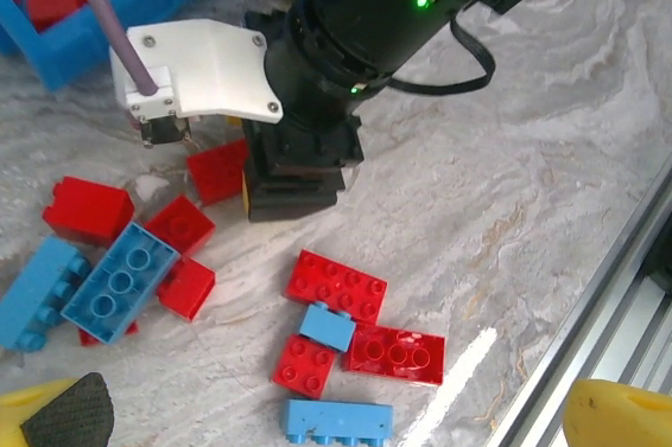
Should the gripper head right in the camera's view if it wants to get sideways closer to the red lego seen at <89, 212>? no
To keep the light blue lego brick seen at <50, 278> in view, which half of the photo should you cover, the left or right? right
